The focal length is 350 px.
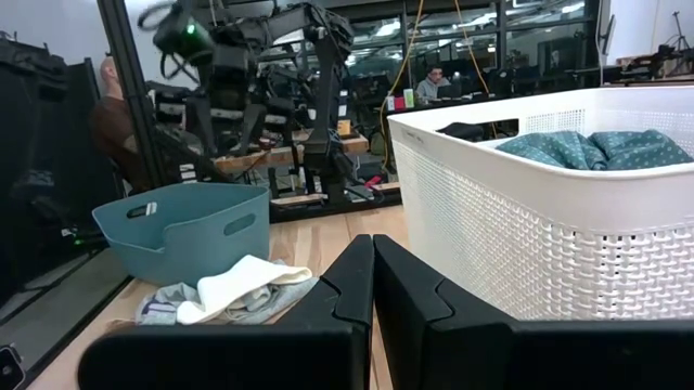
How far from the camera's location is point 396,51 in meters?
3.805

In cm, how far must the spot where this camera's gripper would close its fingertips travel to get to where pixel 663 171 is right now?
11.1

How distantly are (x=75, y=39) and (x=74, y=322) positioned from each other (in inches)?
122.52

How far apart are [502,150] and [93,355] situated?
422mm

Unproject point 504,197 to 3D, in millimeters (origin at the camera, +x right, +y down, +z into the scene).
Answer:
(84, 1, 186)

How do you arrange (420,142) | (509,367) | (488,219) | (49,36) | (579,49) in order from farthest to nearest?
(579,49) > (49,36) > (420,142) > (488,219) > (509,367)

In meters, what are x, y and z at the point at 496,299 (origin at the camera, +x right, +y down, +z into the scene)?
(0.095, 0.066, 0.222)

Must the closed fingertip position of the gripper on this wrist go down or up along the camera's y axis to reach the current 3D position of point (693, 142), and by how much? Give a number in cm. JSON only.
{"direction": "up", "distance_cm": 7.2}

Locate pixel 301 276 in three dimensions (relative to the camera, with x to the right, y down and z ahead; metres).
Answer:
(-0.061, 0.112, 0.484)

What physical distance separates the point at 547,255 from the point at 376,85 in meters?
3.893

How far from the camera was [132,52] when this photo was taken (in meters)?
0.626

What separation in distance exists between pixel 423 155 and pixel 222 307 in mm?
273

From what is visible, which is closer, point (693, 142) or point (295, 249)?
point (693, 142)

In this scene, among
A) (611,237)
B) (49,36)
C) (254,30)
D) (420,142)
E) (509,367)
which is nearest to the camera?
(509,367)

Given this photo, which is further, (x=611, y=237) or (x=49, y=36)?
(x=49, y=36)

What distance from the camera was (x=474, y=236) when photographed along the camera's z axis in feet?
0.779

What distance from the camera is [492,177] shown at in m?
0.191

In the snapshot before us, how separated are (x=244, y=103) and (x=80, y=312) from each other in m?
0.380

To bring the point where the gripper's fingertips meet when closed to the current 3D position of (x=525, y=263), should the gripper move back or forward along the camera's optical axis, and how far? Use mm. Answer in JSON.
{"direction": "forward", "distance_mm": 73}

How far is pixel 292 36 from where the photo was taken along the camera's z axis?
0.683 metres

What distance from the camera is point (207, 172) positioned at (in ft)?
2.472

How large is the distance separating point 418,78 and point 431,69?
0.166 meters

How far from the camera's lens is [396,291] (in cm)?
7.6

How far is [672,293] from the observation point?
0.147 meters

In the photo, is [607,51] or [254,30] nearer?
[254,30]

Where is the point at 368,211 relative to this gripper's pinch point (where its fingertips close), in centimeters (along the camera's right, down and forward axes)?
(3.6, 1.6, 63.8)

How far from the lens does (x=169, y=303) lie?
1.358ft
